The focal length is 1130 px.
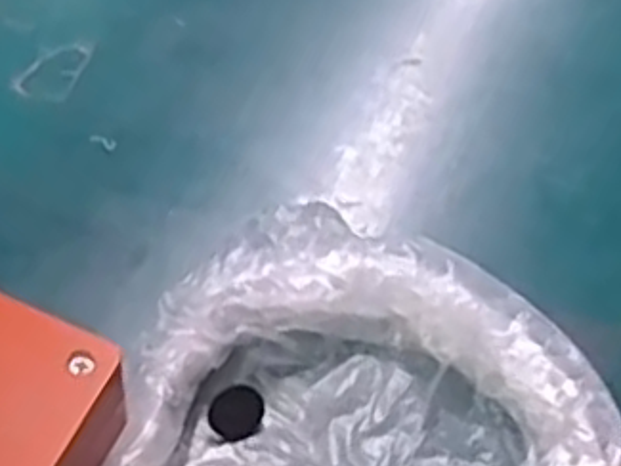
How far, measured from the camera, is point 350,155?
1.547 ft

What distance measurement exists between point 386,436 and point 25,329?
13.7 centimetres

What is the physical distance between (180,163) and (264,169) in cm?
3.4

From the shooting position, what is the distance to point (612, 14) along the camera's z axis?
21.05 inches

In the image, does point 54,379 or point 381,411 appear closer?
point 54,379

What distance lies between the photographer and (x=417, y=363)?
410 mm

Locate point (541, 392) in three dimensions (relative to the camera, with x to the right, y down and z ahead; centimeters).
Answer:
(7.9, 5.5, 39.5)

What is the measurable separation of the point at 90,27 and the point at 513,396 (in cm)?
24.5

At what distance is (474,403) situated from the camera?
40.3 centimetres

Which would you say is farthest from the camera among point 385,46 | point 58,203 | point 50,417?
point 385,46

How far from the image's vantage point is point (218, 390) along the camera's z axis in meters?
0.401

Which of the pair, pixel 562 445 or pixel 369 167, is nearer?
pixel 562 445

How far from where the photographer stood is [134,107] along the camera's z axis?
47.6 cm

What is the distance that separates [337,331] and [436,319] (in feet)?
0.119

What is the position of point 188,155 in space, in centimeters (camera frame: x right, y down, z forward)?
(-5.0, -3.2, 46.5)

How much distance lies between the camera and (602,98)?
19.73 inches

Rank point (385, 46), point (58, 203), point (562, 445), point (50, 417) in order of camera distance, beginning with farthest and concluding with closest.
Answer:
point (385, 46) > point (58, 203) > point (562, 445) > point (50, 417)

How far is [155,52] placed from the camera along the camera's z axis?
49.4 cm

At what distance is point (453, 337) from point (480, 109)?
0.127 m

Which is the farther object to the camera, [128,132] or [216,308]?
[128,132]

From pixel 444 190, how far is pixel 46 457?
217mm

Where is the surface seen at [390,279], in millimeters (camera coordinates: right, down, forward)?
(28, 17, 406)

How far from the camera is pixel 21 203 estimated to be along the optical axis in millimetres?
445
